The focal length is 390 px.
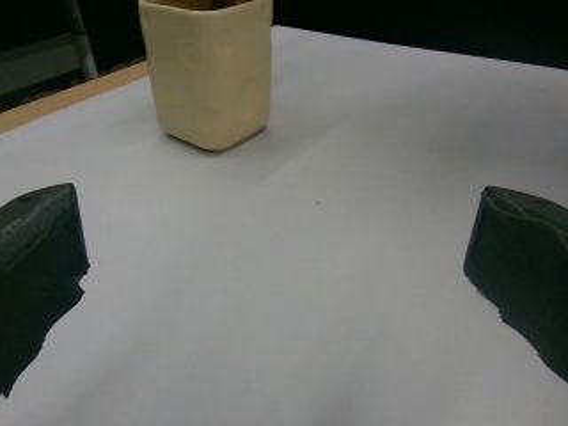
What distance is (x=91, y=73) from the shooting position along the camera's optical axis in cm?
155.9

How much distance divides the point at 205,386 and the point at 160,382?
0.020 metres

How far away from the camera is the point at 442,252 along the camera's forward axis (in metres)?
0.243

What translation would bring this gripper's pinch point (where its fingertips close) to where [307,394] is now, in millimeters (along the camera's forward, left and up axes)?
(61, -15, -84)

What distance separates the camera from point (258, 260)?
23.0cm

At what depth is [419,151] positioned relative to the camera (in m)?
0.337

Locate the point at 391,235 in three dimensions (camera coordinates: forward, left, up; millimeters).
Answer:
(254, -68, -14)

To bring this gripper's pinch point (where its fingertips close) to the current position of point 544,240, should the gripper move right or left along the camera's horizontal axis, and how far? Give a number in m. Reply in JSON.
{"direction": "right", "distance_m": 0.052}

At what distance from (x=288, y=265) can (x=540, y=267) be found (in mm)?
161

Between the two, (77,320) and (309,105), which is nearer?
(77,320)

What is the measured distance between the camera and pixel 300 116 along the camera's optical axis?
38.3 cm

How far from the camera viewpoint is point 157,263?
0.223m

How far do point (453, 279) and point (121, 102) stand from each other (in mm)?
357

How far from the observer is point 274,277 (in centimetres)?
22.0

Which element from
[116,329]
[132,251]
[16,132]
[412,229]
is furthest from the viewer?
[16,132]

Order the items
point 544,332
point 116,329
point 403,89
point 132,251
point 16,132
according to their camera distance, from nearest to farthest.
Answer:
point 544,332, point 116,329, point 132,251, point 16,132, point 403,89

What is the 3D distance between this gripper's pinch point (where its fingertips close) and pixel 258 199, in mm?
170

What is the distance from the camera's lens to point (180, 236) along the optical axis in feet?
0.795

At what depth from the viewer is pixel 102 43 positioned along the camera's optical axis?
1554mm

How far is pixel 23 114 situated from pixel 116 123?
14.0cm

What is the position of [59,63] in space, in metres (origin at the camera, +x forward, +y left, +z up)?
(1.494, 0.921, 0.616)

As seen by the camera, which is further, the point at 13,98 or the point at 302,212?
the point at 13,98

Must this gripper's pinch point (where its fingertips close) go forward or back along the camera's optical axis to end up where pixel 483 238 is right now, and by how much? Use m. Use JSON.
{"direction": "back", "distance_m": 0.021}

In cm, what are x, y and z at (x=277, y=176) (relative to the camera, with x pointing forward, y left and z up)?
(30.1, 0.6, 2.8)

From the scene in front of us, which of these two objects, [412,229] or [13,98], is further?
[13,98]

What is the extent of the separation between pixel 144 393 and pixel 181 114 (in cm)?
21.5

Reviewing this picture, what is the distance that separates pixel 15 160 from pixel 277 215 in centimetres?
23.1
